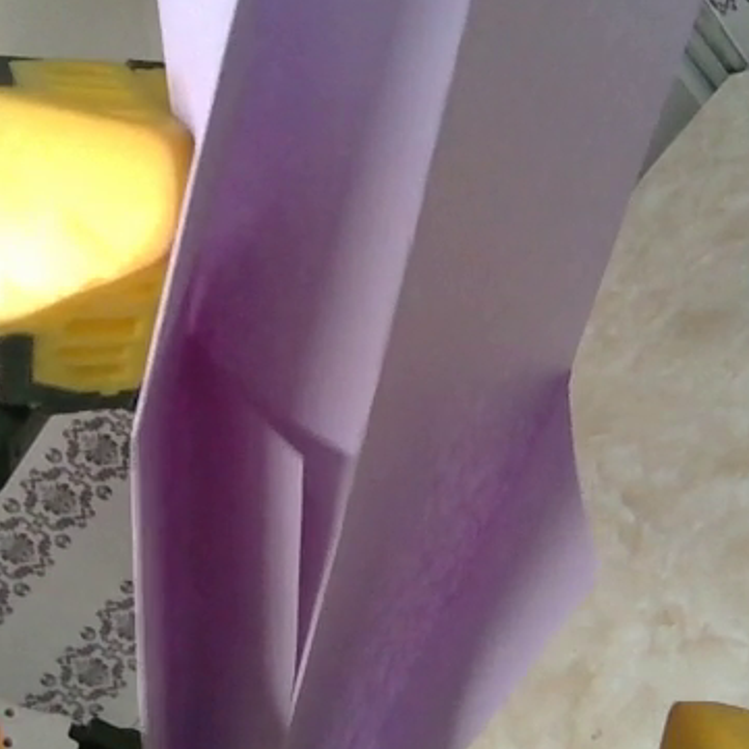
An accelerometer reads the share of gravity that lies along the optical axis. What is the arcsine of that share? 19 degrees
